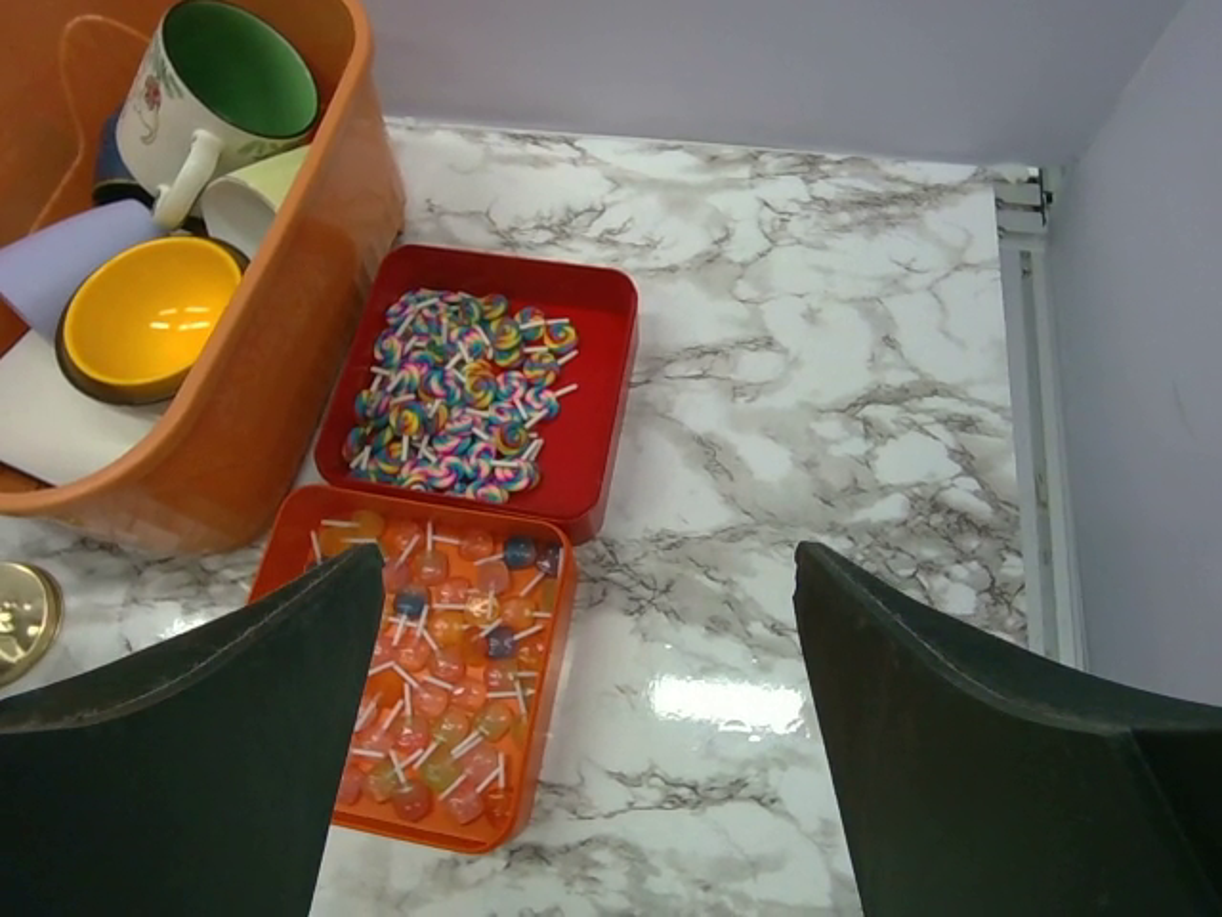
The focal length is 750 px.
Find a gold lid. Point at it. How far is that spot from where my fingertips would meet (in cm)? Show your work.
Where the fingertips would meet: pixel (585, 562), depth ≈ 14.9 cm
Gold lid: pixel (31, 600), depth ≈ 49.3 cm
Ahead = object depth − fingertip depth = 49.3 − 14.9 = 34.4 cm
Right of the fingertips ≈ -38.3 cm
Down from the fingertips ≈ 7.2 cm
Straight-line distance = √(ahead² + right² + down²) = √(34.4² + (-38.3)² + 7.2²) = 52.0 cm
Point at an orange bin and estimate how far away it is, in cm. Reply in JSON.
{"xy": [205, 482], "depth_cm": 41.6}
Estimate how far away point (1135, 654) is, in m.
0.454
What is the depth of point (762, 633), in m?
0.477
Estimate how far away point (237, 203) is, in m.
0.475
